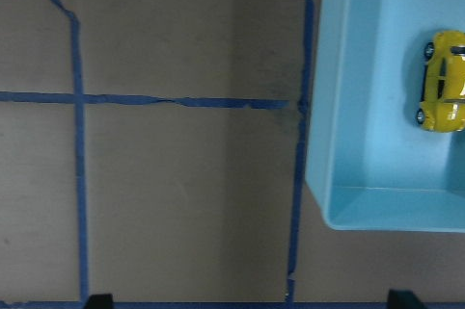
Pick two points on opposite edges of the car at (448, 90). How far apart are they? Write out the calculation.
True size: about 10.6 cm
Opposite edges: (444, 132), (456, 30)
Apparent size = sqrt((456 - 444)^2 + (132 - 30)^2) = 103 px
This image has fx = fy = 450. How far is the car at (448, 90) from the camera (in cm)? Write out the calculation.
Distance from the camera = focal length * true size / apparent size = 450 * 10.6 / 103 = 46.3 cm
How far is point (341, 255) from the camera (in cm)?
52.5
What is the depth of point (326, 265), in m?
0.526
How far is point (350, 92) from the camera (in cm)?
48.2
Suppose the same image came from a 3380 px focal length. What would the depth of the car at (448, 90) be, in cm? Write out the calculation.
Distance from the camera = focal length * true size / apparent size = 3380 * 10.6 / 103 = 347.8 cm
